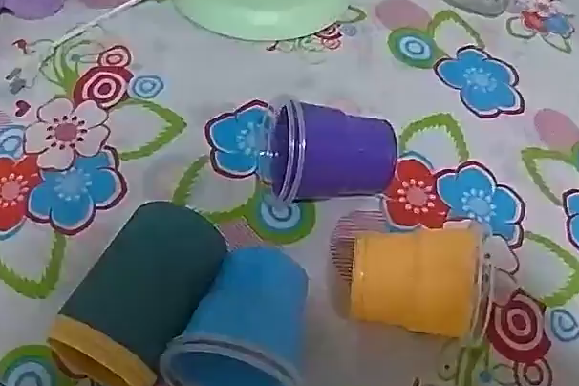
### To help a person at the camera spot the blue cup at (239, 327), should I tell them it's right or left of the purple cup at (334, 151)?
Left.

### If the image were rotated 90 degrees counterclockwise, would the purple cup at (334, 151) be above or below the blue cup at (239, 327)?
Above.

